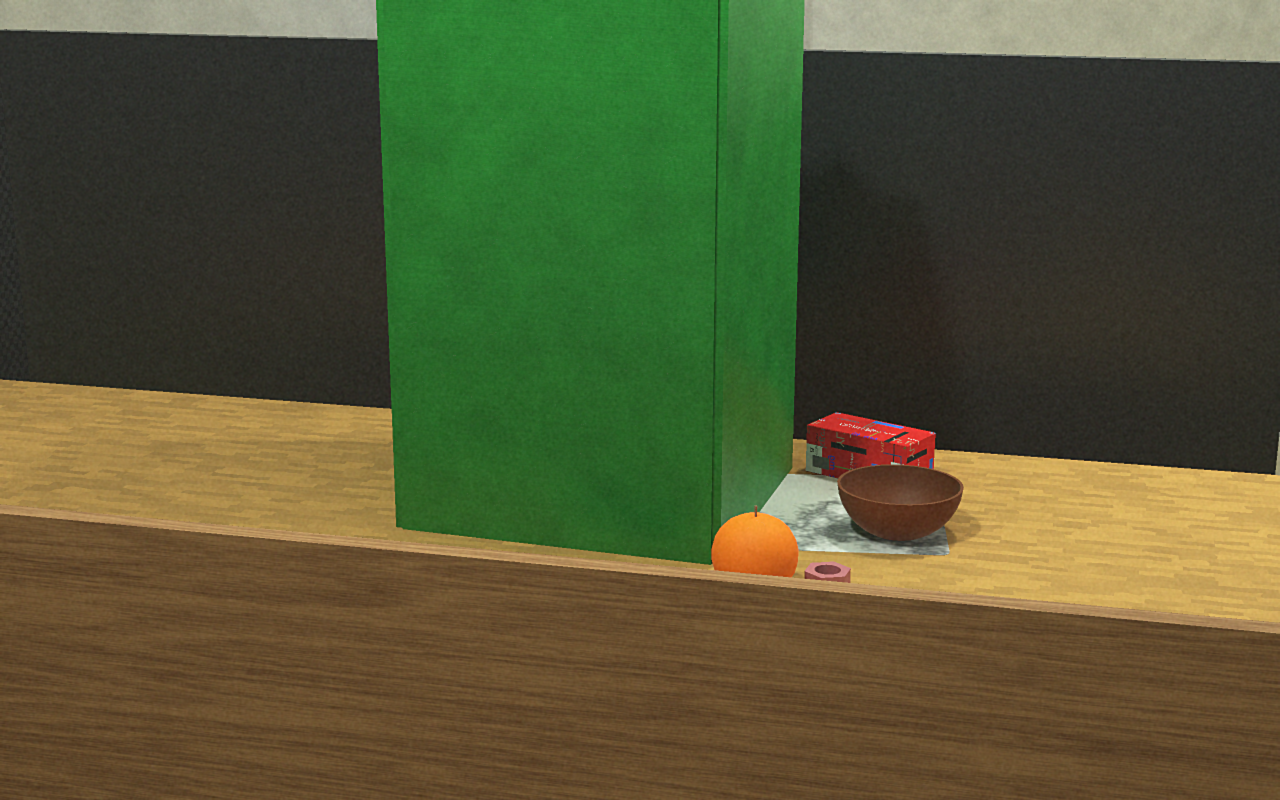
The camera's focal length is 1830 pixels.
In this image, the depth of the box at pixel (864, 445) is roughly 6 feet.
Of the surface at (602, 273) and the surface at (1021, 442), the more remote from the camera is the surface at (1021, 442).
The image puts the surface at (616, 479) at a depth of 6 feet.
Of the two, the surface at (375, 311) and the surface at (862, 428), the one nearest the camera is the surface at (862, 428).
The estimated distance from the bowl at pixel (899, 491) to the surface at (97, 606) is 3 feet.
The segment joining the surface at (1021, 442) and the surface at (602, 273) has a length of 3 feet.
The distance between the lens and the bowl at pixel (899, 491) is 6 feet.
